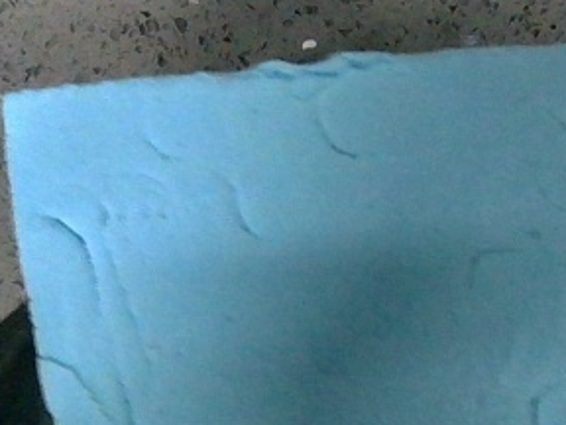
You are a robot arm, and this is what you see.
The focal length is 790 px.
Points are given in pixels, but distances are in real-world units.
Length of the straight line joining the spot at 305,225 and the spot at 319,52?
12.2 cm
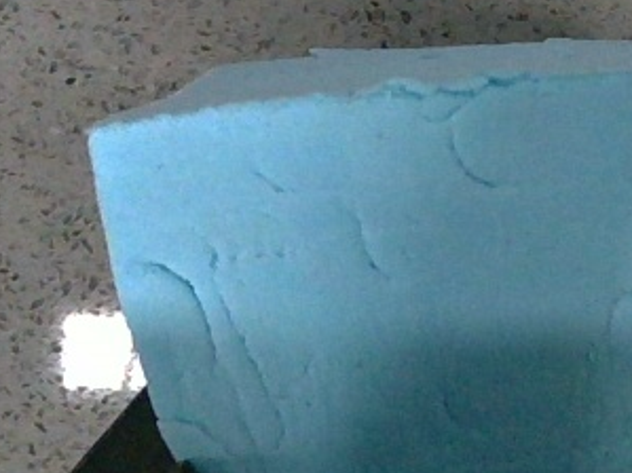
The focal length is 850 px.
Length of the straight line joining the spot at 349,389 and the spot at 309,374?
0.3 cm
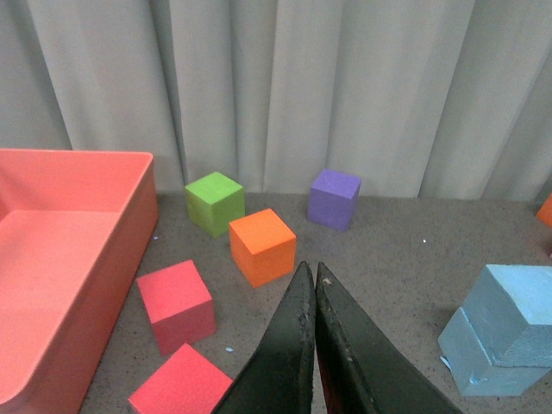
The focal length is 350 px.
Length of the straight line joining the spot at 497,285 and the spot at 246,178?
40.1 cm
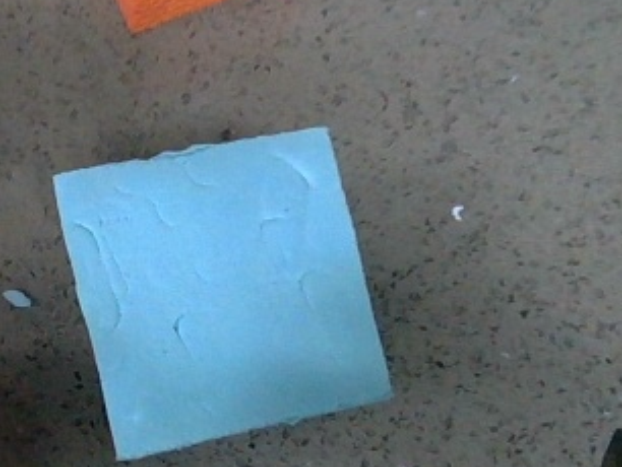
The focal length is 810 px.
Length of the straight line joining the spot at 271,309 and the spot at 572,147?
13.3 cm
